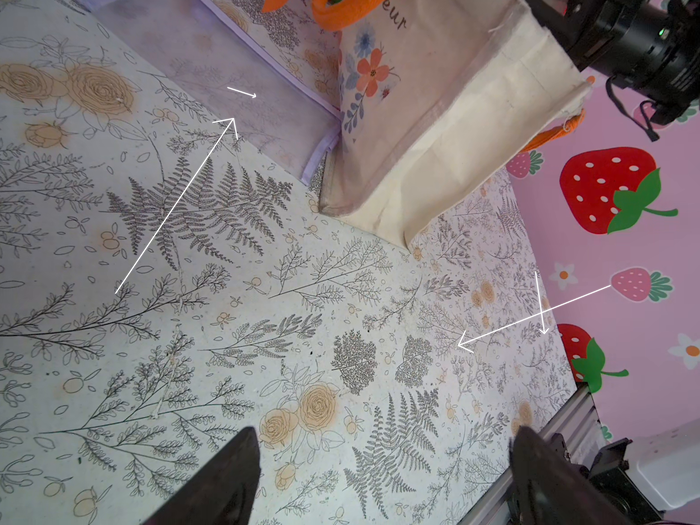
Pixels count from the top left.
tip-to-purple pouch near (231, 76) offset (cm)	17.4 left; 11.3 up; 31.8 forward
